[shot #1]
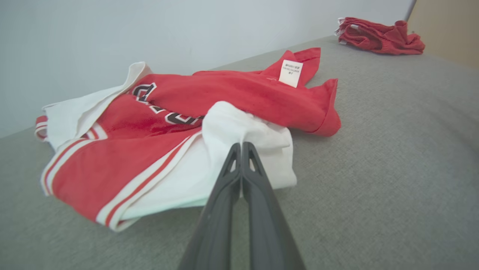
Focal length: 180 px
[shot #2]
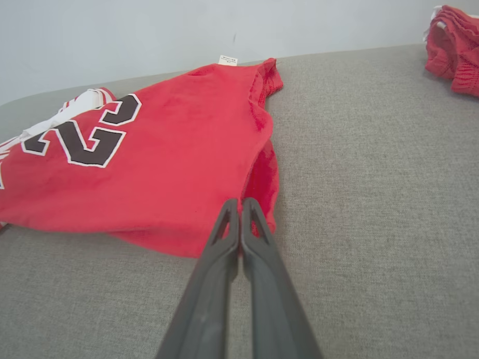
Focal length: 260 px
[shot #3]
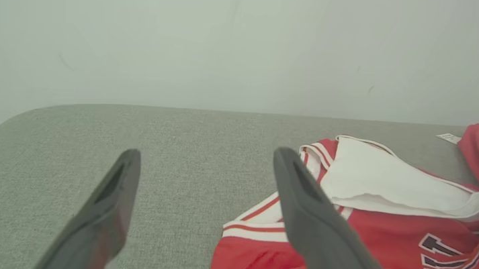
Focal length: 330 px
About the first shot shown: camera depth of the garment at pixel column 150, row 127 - 19.6 centimetres
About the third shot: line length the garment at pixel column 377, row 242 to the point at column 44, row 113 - 44.1 centimetres
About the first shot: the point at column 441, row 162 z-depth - 18.3 centimetres
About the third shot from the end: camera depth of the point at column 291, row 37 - 63.5 centimetres
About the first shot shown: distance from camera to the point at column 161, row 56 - 44.9 centimetres
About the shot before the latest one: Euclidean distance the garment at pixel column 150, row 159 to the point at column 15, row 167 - 11.1 centimetres
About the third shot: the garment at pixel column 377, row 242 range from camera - 24.8 centimetres
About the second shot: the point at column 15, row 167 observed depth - 21.3 centimetres
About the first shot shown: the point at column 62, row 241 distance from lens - 12.5 centimetres
